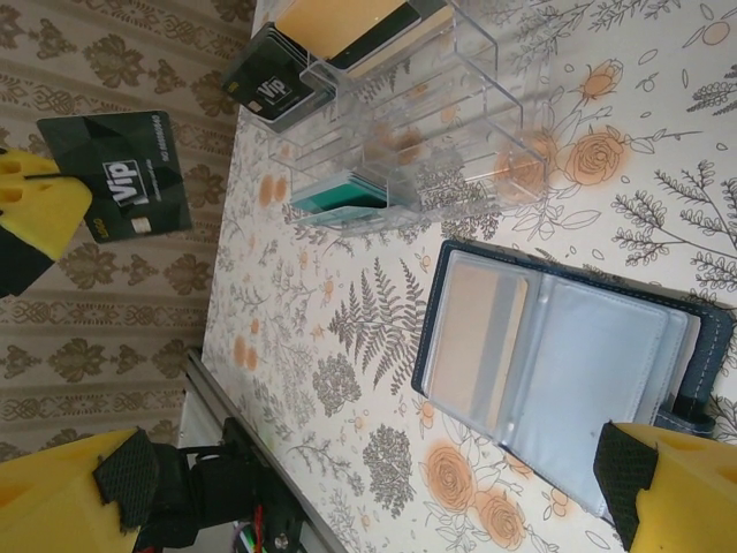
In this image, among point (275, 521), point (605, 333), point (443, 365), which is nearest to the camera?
point (605, 333)

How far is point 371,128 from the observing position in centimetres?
37.5

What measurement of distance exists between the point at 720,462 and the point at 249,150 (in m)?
0.602

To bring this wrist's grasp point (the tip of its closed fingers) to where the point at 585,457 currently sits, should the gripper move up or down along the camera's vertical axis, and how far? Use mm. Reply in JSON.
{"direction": "down", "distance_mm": 47}

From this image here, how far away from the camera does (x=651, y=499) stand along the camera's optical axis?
7.8cm

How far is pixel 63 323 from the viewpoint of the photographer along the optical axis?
629mm

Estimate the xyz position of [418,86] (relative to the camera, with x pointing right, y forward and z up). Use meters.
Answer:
(0.035, 0.332, 0.140)

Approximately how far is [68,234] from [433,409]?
233 mm

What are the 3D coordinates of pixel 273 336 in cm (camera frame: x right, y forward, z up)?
(-10.8, 49.4, -6.7)

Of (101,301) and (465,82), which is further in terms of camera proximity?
(101,301)

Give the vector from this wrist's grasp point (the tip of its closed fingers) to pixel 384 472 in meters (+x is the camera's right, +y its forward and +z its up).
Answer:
(0.008, 0.236, -0.109)

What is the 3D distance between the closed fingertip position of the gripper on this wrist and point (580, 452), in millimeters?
154

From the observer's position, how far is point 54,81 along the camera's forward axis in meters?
0.568

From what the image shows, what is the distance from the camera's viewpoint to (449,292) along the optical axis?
28.1 centimetres

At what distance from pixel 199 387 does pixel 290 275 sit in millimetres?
319

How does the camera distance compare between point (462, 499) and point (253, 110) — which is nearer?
point (462, 499)

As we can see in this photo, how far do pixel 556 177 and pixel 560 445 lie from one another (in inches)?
5.33

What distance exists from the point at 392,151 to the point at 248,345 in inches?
12.44

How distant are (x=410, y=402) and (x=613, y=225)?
0.175 metres

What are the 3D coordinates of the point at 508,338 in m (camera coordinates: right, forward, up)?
(0.074, 0.242, -0.033)

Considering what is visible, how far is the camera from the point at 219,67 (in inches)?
26.68

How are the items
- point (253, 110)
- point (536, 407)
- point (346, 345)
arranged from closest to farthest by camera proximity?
point (536, 407) → point (253, 110) → point (346, 345)

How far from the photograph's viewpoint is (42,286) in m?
0.605

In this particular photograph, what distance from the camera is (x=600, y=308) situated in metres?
0.204

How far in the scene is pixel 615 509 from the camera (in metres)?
0.088

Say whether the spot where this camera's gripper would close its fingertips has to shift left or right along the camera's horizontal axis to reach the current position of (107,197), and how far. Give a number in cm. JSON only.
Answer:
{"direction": "left", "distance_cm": 14.1}
